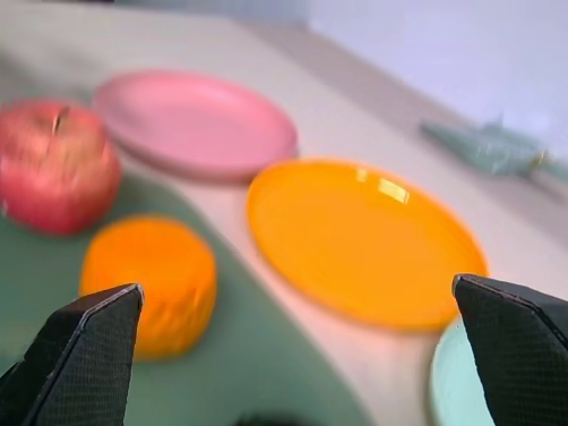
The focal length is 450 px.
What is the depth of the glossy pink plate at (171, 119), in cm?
42.0
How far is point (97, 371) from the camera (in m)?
0.076
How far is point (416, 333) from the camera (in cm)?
30.2
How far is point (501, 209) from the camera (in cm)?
47.9
